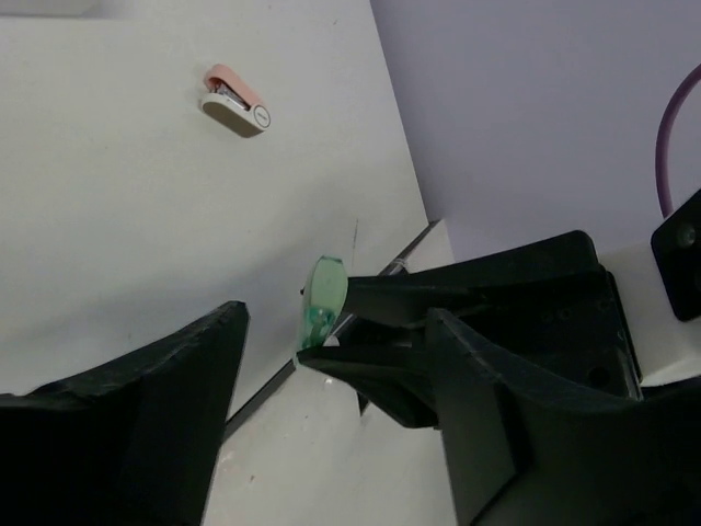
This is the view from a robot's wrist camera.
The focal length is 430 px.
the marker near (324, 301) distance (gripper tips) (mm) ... 6
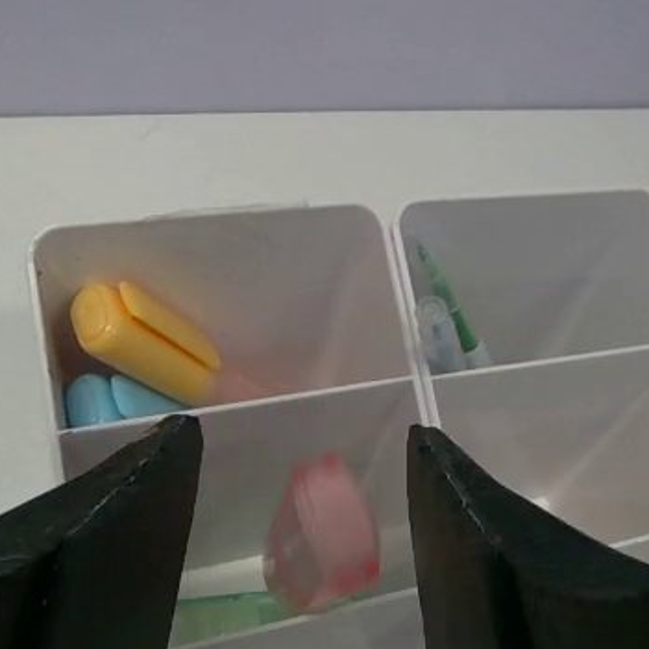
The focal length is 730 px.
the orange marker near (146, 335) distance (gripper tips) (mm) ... 67
